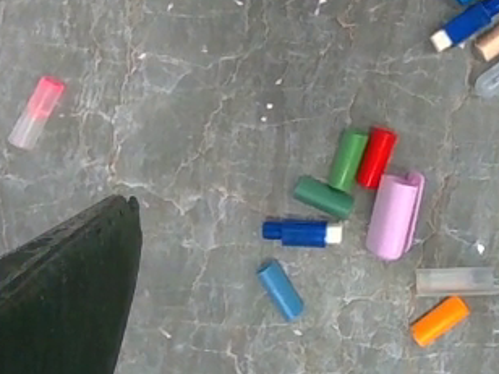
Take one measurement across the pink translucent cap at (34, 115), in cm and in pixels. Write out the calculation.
Physical size ≈ 4.1 cm
Edges: (18, 146), (55, 77)
Size in pixels = √((55 - 18)² + (146 - 77)²) = 78 px
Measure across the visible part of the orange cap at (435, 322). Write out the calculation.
Physical size ≈ 3.1 cm
Edges: (415, 337), (464, 302)
Size in pixels = √((464 - 415)² + (337 - 302)²) = 60 px
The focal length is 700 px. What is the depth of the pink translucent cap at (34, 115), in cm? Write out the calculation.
Depth = focal length · physical size / size in pixels = 700 · 4.1 / 78 = 36.8 cm
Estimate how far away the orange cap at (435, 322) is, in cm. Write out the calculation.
Depth = focal length · physical size / size in pixels = 700 · 3.1 / 60 = 36.2 cm
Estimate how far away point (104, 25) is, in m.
0.368
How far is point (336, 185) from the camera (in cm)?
35.7
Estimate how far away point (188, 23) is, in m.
0.365
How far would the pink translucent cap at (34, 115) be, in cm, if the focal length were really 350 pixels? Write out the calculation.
Depth = focal length · physical size / size in pixels = 350 · 4.1 / 78 = 18.4 cm
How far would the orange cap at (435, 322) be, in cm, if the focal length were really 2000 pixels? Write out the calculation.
Depth = focal length · physical size / size in pixels = 2000 · 3.1 / 60 = 103.3 cm
